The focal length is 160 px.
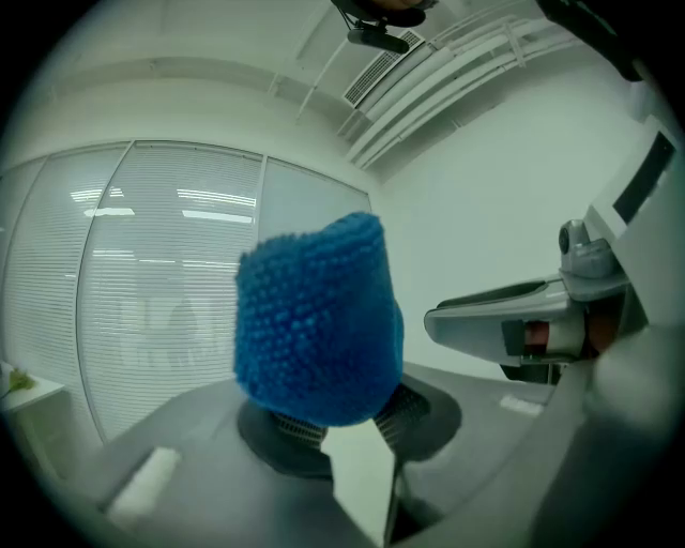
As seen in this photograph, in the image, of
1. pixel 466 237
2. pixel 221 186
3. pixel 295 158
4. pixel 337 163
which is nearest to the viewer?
pixel 221 186

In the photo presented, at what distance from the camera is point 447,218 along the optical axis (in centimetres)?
106.7

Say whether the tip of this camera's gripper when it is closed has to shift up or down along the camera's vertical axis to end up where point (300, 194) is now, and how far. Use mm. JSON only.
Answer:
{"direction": "up", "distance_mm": 645}

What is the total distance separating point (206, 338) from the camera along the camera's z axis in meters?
0.608

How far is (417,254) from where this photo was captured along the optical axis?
1.259 meters

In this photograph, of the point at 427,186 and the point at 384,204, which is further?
the point at 384,204

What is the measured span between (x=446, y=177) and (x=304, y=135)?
1341 millimetres

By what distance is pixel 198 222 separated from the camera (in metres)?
0.692

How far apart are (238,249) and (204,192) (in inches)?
17.31

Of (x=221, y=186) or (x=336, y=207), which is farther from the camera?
(x=336, y=207)

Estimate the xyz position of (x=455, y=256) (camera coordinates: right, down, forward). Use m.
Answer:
(0.789, -0.119, 1.008)

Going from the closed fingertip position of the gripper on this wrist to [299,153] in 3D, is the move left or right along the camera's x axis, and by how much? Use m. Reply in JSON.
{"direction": "left", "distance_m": 0.388}

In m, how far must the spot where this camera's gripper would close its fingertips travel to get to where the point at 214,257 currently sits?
0.933

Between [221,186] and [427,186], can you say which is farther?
[427,186]

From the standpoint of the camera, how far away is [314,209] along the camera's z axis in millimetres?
1157

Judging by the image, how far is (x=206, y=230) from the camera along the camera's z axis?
71.3 centimetres

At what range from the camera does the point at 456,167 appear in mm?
998

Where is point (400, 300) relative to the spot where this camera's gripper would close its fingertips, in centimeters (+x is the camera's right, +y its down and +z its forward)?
(47.5, 17.7, 120.5)

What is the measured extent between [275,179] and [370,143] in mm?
1048

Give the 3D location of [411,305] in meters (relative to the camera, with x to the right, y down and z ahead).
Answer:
(0.543, 0.261, 1.226)

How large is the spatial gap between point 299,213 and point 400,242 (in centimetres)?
91.1

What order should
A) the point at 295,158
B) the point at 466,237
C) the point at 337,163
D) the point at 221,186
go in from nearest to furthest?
the point at 221,186
the point at 466,237
the point at 295,158
the point at 337,163

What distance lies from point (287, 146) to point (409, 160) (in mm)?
1179

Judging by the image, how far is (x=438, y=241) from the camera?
112.3 centimetres

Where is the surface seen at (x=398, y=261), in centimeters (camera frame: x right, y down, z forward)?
(49.4, -10.4, 140.9)

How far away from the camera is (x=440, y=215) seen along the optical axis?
3.666ft

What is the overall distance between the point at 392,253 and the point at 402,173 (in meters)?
0.842
